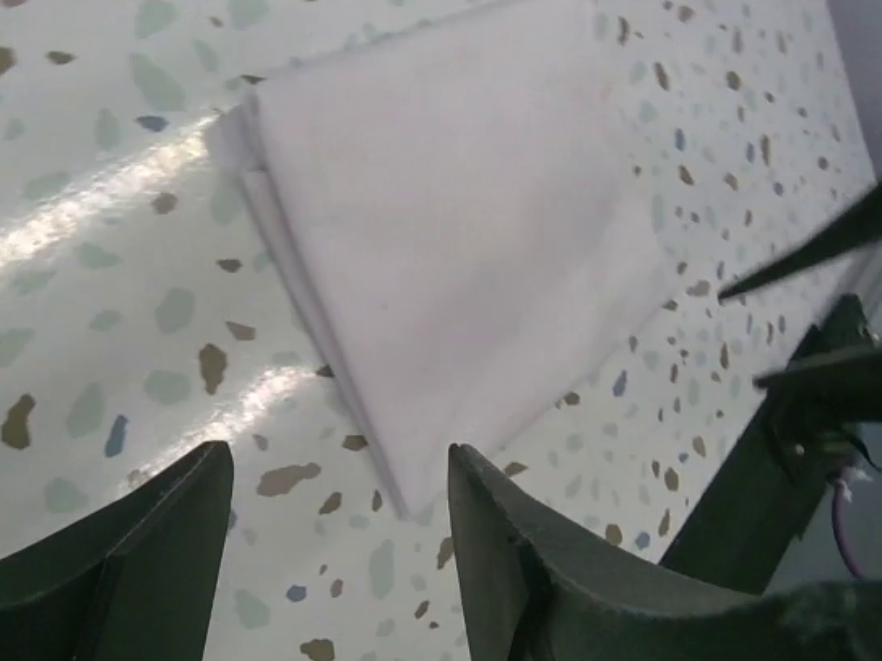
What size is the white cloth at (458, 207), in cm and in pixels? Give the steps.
Real size ≈ 21.6 cm
Edge pixels: (397, 37), (534, 416)
Apparent size = √((534 − 397)² + (416 − 37)²) = 403 px
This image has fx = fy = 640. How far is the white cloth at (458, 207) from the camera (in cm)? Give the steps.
Distance from the camera = focal length × real size / apparent size = 640 × 21.6 / 403 = 34.3 cm
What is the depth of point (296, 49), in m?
0.283
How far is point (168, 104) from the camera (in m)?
0.252
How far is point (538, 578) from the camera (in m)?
0.076
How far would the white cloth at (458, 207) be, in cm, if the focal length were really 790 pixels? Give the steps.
Distance from the camera = focal length × real size / apparent size = 790 × 21.6 / 403 = 42.3 cm
